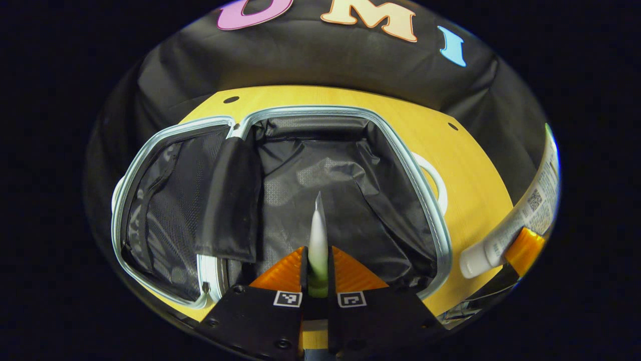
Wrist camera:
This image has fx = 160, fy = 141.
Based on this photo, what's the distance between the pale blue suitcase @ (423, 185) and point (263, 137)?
24.8 cm

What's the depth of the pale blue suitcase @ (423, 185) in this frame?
16.0 cm

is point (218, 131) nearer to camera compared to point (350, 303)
no

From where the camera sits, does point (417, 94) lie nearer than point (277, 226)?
no

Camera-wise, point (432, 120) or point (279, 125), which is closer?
point (279, 125)

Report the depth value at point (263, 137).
24.4 cm

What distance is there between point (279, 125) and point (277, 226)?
17.8 cm

